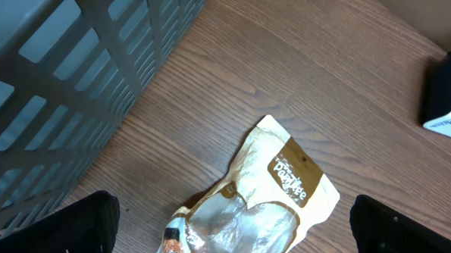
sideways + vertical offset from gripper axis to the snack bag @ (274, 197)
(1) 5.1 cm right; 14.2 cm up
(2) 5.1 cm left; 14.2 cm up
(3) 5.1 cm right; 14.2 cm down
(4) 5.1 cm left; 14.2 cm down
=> 3
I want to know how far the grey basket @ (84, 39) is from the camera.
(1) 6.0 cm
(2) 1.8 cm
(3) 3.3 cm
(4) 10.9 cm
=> 4
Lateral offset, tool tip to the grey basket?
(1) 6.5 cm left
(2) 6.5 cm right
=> 1
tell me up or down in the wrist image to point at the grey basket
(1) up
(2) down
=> 1
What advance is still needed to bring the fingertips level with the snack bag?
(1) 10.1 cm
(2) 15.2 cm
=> 2
